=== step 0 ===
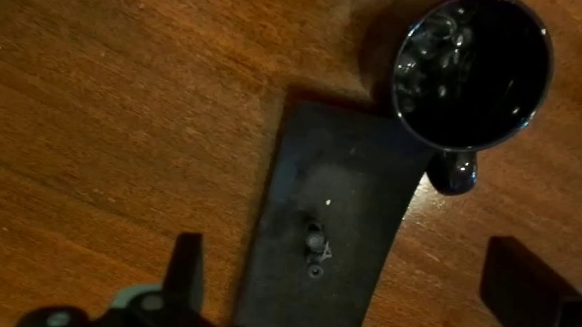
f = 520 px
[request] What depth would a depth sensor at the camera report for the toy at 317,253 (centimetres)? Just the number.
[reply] 39
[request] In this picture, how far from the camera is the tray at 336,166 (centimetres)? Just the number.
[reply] 38
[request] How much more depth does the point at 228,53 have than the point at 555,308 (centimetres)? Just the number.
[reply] 23
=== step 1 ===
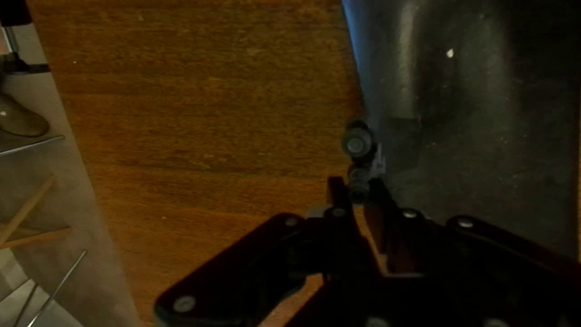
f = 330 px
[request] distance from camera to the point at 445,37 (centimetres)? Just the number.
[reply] 17
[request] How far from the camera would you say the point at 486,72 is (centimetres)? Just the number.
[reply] 17
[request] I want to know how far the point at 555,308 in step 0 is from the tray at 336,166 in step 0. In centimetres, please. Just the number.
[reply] 25
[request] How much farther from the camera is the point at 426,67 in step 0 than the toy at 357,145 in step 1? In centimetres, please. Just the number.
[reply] 21
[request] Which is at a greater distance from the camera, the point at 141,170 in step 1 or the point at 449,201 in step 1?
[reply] point at 141,170 in step 1
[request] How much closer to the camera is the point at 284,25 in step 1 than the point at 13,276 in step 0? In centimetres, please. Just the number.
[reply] 21
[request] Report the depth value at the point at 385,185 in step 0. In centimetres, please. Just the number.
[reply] 38
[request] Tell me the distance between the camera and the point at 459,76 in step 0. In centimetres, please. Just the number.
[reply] 36
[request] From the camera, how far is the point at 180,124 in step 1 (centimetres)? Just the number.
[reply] 25
